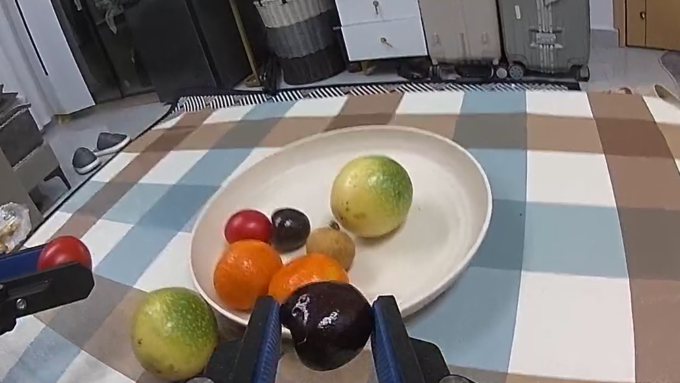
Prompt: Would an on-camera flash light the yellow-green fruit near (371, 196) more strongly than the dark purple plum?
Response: No

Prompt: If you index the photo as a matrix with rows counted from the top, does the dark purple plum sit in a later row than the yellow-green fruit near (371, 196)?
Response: Yes

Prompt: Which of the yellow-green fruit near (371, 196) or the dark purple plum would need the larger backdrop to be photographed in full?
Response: The yellow-green fruit

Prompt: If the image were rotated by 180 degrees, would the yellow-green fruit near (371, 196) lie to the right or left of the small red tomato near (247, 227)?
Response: Left

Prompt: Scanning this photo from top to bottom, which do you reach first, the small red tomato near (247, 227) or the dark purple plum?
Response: The small red tomato

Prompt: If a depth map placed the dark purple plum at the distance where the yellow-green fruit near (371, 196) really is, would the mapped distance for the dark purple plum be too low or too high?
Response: Too high

